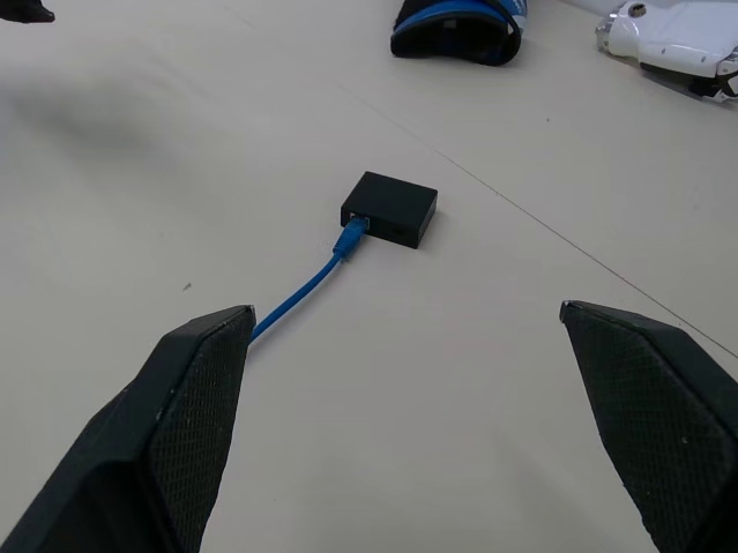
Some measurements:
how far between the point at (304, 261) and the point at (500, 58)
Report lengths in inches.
13.2 inches
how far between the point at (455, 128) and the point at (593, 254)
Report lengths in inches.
6.4 inches
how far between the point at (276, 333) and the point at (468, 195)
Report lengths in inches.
6.8 inches
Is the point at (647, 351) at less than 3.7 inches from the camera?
yep
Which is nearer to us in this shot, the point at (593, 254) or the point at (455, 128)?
the point at (593, 254)
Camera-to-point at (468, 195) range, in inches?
12.9 inches
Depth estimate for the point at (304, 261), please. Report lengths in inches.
10.9 inches
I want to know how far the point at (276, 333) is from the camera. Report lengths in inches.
9.4 inches
